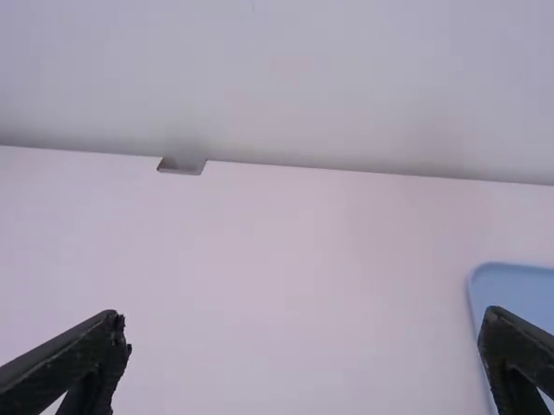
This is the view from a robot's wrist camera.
Question: How far forward must the end effector still travel before its fingertips draw level with the blue tray at pixel (553, 298)?
Answer: The blue tray at pixel (553, 298): 20.7 centimetres.

Question: Left/right offset of the blue tray at pixel (553, 298) with respect to the end effector?
Answer: Roughly 24.8 centimetres to the right for the blue tray at pixel (553, 298).

